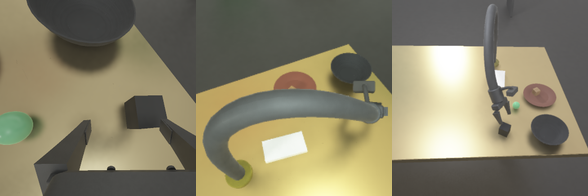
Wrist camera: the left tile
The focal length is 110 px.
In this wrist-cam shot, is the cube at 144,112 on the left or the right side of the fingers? Right
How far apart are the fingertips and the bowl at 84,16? About 24.3 centimeters
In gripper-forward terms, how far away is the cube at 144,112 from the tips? About 1.7 centimeters
